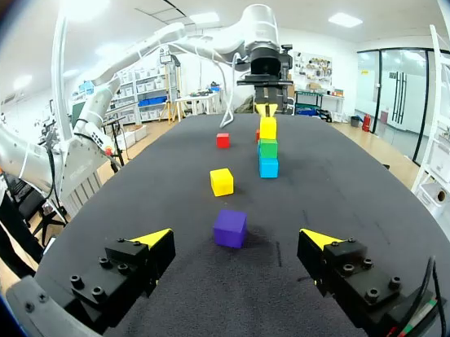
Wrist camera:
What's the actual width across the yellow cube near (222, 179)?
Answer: approx. 1.3 in
